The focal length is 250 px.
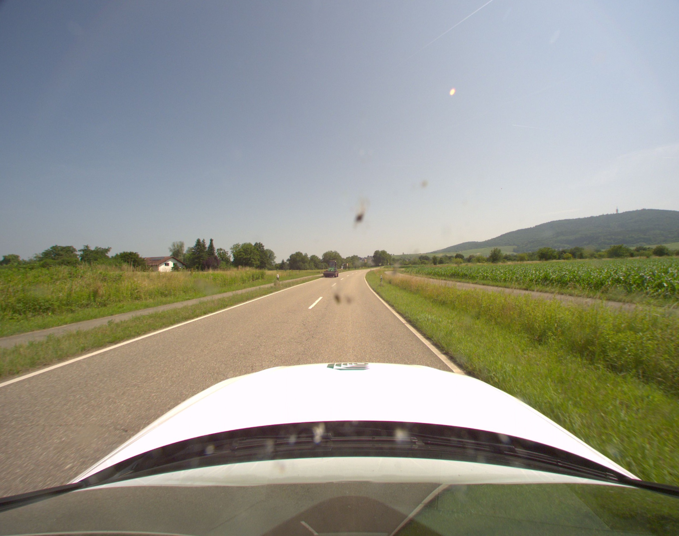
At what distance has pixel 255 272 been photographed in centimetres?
2909

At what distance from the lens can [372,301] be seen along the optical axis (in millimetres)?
12173

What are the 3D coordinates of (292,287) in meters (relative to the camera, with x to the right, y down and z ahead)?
(-4.09, 1.64, 20.06)

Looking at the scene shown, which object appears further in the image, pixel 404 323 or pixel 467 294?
pixel 467 294

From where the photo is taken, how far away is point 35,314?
8.72 metres

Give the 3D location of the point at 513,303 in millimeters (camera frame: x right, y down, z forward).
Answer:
(4039, 877, 6076)

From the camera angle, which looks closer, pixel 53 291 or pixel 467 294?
pixel 467 294

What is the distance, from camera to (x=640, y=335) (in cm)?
366

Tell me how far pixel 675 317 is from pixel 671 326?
0.73ft

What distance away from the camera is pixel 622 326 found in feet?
12.6

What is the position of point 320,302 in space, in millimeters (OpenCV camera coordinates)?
(-1077, 1644, 11675)

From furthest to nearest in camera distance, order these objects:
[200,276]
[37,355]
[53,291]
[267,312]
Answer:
1. [200,276]
2. [53,291]
3. [267,312]
4. [37,355]

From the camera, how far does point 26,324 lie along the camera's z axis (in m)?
7.75

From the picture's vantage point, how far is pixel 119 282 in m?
12.9

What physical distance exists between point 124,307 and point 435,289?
1368cm

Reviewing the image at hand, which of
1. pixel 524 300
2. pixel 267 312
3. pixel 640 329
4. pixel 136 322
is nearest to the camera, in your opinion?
pixel 640 329

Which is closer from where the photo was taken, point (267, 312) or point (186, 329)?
point (186, 329)

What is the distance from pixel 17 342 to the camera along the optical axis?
20.2 ft

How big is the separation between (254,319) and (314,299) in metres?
5.40

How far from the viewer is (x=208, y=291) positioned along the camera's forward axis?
63.0 ft

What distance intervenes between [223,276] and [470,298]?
68.4ft

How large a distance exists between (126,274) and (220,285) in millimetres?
8336

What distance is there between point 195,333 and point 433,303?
8.09 m
